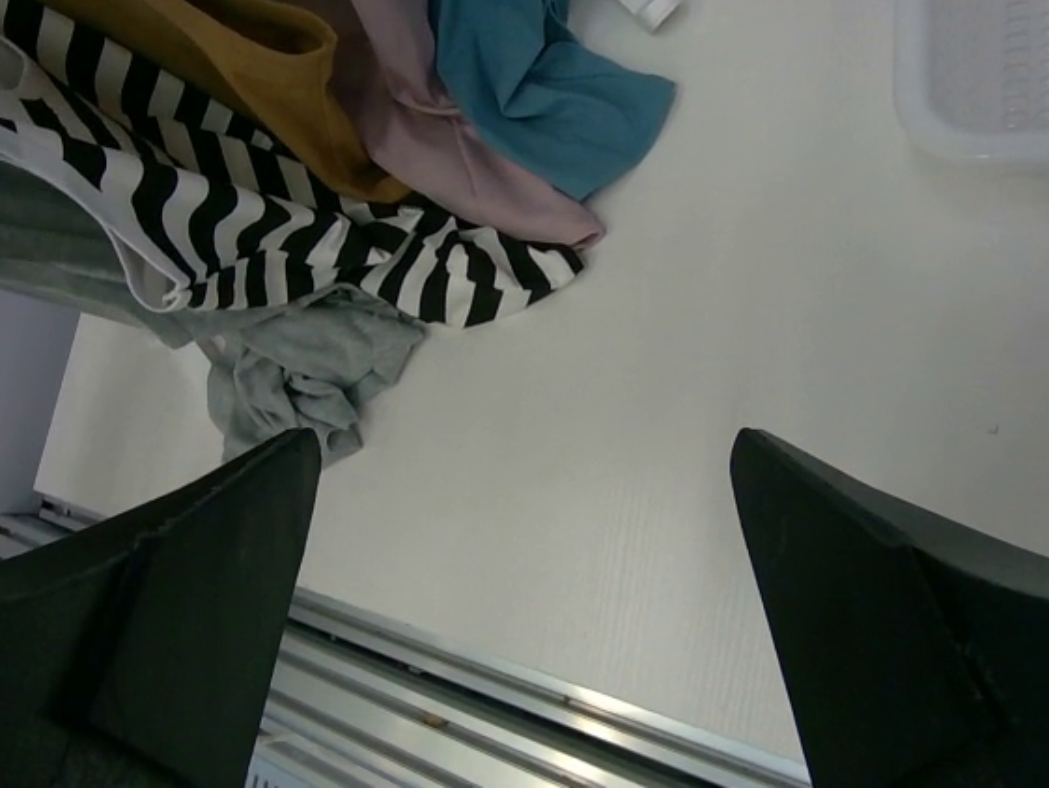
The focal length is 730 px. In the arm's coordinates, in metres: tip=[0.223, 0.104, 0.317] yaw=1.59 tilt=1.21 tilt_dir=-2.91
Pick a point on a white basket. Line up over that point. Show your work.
White basket: pixel (1007, 58)
Spot straight below the gripper: (797, 514)
Gap right in the picture ≈ 0.140 m
Gap up in the picture ≈ 0.242 m
Picture right, in the arm's axes = (cos(yaw), sin(yaw)) = (cos(1.59), sin(1.59)) = (-0.019, 1.000)
Picture up, in the arm's axes = (-sin(yaw), cos(yaw)) = (-1.000, -0.019)
Move = gap right × picture right + gap up × picture up = 0.140 × (-0.019, 1.000) + 0.242 × (-1.000, -0.019) = (-0.245, 0.135) m
New position = tip + move = (0.223, 0.104) + (-0.245, 0.135) = (-0.022, 0.239) m
Length of the move = √((-0.245)² + 0.135²) = 0.280 m
Already lined up (within 0.02 m)? 0.280 ≥ 0.02, so no
